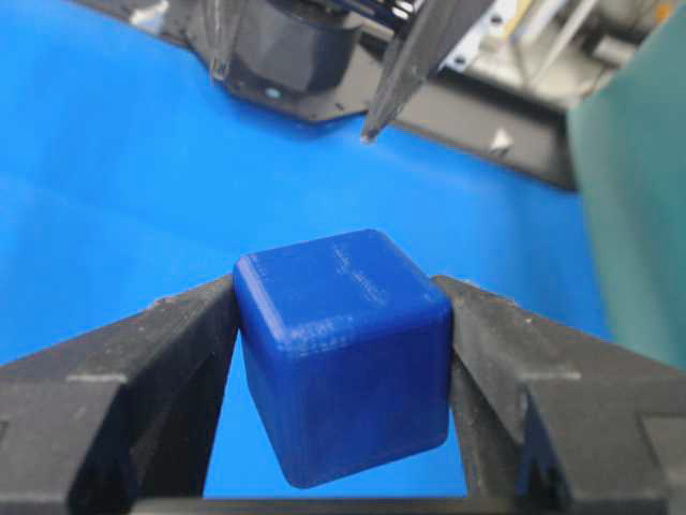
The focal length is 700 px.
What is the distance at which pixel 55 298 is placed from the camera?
1.582ft

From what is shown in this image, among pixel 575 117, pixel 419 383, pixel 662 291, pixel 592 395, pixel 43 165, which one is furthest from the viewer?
pixel 575 117

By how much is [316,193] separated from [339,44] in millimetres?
152

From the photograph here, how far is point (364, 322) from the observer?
14.1 cm

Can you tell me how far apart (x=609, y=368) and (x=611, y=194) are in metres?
0.689

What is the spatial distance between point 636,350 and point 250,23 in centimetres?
46.6

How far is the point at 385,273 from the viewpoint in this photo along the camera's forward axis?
15.6cm

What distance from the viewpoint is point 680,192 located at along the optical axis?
2.116ft

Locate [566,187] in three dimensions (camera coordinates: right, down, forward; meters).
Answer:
(0.252, -0.087, 0.769)

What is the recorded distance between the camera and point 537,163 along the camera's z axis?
78.3 centimetres

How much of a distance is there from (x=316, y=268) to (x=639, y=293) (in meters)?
0.565

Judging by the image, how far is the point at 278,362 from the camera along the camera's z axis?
0.136 metres

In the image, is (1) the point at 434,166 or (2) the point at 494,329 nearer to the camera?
(2) the point at 494,329

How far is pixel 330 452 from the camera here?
151mm

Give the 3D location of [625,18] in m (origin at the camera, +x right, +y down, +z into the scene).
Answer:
(1.103, -0.950, 2.673)

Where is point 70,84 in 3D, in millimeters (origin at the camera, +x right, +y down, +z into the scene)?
(-234, -159, 608)

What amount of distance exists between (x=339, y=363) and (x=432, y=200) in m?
0.557

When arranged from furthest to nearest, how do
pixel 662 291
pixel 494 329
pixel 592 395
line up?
pixel 662 291 > pixel 494 329 > pixel 592 395

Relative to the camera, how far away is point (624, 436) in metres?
0.080

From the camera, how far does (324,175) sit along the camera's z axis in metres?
0.652

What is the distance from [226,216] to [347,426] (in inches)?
17.67

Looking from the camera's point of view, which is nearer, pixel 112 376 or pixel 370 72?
pixel 112 376

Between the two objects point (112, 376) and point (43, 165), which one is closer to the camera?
point (112, 376)
